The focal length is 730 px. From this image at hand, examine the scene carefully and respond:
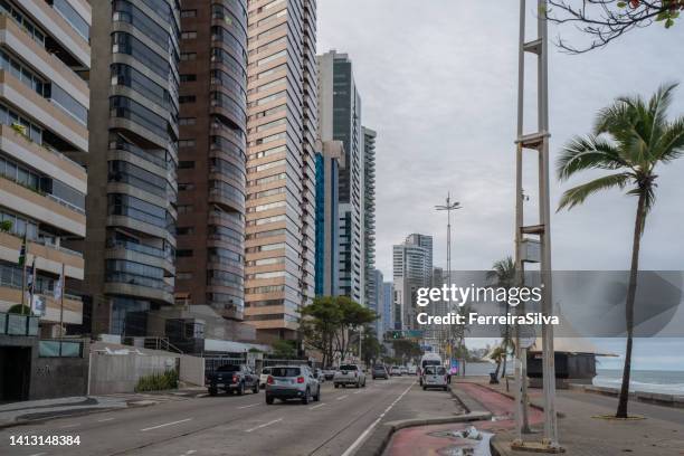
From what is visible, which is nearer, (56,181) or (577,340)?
(56,181)

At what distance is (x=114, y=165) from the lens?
68188 mm

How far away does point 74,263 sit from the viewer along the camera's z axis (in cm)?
5509

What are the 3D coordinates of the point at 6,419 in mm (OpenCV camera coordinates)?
(-9755, 5568, 21281)

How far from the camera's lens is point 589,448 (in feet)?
47.7

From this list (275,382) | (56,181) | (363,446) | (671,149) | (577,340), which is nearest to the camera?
(363,446)

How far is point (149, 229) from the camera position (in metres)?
71.1

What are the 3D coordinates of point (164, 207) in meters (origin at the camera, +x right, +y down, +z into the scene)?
(-17.88, -2.09, 73.94)

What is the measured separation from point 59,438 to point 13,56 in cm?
3726

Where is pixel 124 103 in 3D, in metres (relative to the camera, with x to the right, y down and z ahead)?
(-20.32, -11.65, 68.50)

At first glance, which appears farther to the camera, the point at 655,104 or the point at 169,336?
the point at 169,336

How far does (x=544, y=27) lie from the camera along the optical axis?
15516 mm

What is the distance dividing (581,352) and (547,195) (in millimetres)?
48164

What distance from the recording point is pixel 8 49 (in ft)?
151

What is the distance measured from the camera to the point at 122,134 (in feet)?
228

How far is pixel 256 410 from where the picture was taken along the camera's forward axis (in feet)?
84.9

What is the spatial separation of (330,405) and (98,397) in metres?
12.2

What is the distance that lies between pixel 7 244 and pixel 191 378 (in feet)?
48.2

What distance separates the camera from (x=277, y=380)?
29.7 m

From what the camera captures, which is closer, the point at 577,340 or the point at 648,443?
the point at 648,443

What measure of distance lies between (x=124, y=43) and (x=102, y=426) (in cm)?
5625

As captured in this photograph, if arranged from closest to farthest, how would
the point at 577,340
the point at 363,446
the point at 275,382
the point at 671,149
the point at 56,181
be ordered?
the point at 363,446 < the point at 671,149 < the point at 275,382 < the point at 56,181 < the point at 577,340

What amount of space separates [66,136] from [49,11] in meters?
8.71
